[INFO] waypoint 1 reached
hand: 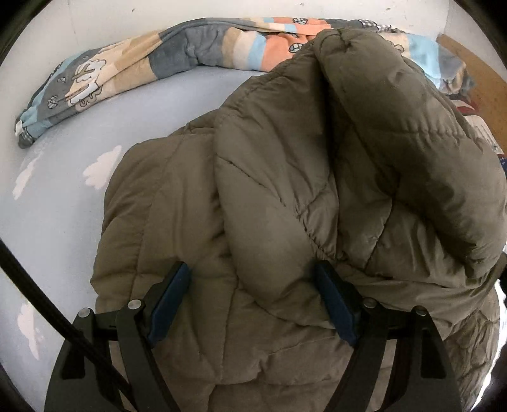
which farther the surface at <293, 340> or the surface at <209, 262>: The surface at <209, 262>.
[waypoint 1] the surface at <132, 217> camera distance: 116 millimeters.
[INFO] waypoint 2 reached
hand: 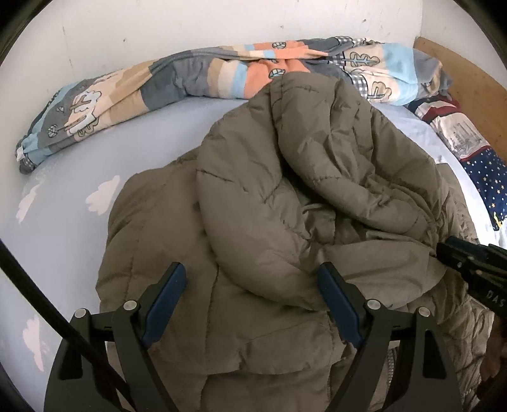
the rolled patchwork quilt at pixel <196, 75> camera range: 387 millimeters.
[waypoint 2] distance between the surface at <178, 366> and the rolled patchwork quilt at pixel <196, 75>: 534 millimeters.
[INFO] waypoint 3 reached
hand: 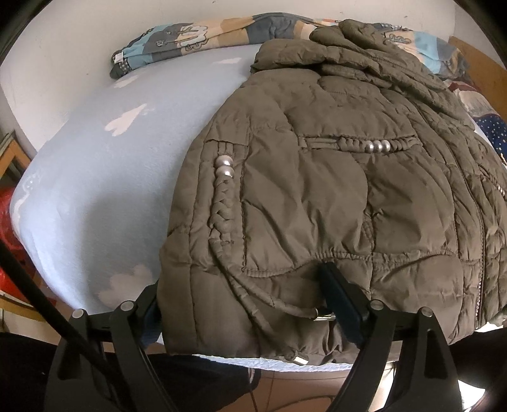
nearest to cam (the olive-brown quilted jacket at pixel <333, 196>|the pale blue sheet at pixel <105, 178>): The olive-brown quilted jacket.
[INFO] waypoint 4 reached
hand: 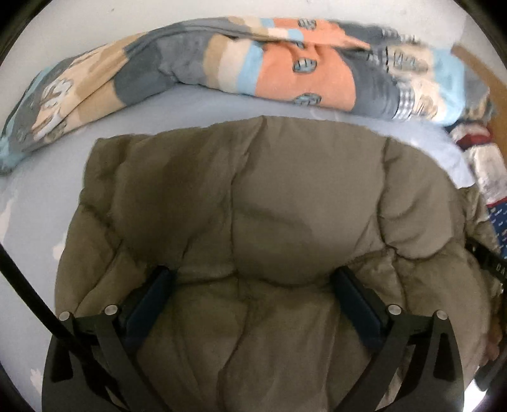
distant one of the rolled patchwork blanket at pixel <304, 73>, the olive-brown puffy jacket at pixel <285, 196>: The rolled patchwork blanket.
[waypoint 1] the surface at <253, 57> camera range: 334 millimeters.
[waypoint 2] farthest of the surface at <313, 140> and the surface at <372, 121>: The surface at <372, 121>.
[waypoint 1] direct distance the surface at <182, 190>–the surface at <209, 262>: 51 millimeters.
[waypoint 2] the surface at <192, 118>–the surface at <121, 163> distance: 180 millimeters.
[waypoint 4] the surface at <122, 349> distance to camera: 40 millimeters.
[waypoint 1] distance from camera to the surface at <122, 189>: 130 millimeters.
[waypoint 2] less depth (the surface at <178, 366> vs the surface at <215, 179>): The surface at <178, 366>.
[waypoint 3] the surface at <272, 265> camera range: 99 millimeters.
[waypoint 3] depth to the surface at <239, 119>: 149 millimeters.
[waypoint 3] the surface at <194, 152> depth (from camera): 136 millimeters.
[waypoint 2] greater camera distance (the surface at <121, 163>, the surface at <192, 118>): The surface at <192, 118>.
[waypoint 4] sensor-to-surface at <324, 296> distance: 98 millimeters.
